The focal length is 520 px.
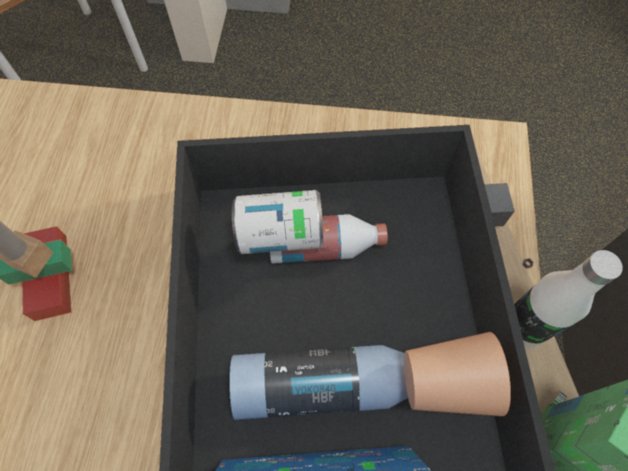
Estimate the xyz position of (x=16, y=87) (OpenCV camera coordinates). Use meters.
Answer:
(-0.515, -0.256, 0.898)

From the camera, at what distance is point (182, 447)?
587 mm

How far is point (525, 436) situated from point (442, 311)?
19.7cm

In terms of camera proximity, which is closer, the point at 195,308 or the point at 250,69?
the point at 195,308

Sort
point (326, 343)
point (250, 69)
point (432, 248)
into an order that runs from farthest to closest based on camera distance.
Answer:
point (250, 69)
point (432, 248)
point (326, 343)

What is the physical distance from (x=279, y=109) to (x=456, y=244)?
36.9 cm

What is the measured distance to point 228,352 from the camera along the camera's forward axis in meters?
0.695

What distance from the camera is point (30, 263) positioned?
653 millimetres

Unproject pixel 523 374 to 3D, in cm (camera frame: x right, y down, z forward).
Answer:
(22.9, 15.1, 56.8)

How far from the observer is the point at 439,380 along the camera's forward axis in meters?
0.550

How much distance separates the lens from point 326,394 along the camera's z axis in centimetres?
60.5

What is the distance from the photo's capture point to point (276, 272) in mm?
745

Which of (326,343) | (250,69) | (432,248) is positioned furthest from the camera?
(250,69)

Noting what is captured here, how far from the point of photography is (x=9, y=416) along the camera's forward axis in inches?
26.13

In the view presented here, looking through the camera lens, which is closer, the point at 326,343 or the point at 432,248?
the point at 326,343

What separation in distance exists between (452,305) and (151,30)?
169.2cm

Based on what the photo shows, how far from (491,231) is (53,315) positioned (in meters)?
0.595

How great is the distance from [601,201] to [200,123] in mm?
1328

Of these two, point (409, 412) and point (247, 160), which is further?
point (247, 160)

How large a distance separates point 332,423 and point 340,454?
48 millimetres

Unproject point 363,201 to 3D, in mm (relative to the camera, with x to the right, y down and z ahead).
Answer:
(75, -52, 796)

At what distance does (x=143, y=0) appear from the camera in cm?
200.7

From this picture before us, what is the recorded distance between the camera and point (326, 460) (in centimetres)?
58.8
